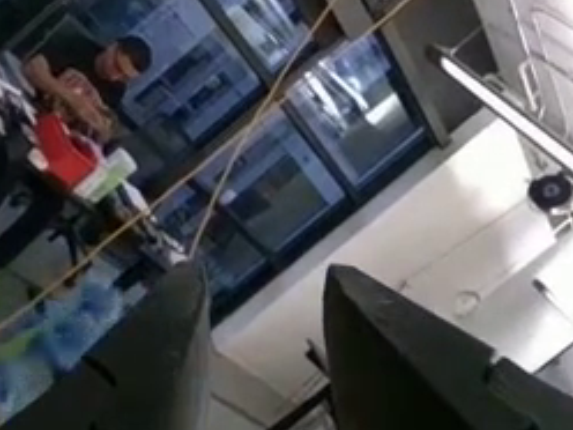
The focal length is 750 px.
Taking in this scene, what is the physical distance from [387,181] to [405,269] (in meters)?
0.603

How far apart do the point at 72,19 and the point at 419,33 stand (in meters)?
2.025

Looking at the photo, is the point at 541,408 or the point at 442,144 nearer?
the point at 541,408

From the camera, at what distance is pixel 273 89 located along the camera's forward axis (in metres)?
4.005

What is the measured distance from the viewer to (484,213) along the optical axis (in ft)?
16.818

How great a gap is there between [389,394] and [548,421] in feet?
0.064

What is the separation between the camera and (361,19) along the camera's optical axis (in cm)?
405.8

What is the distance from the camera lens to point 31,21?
333.4 cm

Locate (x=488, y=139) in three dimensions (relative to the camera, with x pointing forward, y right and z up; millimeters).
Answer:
(4969, 1285, 495)

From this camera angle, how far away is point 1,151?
236.4 centimetres

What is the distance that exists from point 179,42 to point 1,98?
1.381 meters

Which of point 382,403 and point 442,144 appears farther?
point 442,144

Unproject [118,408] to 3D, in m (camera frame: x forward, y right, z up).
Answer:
(0.065, -0.015, -0.017)

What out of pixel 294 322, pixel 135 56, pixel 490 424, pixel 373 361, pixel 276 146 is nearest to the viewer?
pixel 490 424

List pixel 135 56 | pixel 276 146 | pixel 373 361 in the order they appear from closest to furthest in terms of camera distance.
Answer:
1. pixel 373 361
2. pixel 135 56
3. pixel 276 146

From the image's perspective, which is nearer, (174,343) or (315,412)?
(174,343)

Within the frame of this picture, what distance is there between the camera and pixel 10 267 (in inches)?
137.65

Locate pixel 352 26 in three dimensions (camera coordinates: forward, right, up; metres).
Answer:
(4.045, 0.347, 1.022)

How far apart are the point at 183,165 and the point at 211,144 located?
7.43 inches

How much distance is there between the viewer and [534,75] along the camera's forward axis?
14.664ft

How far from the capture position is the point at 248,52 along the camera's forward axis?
3875 millimetres

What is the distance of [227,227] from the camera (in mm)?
4744

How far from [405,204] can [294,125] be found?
37.20 inches
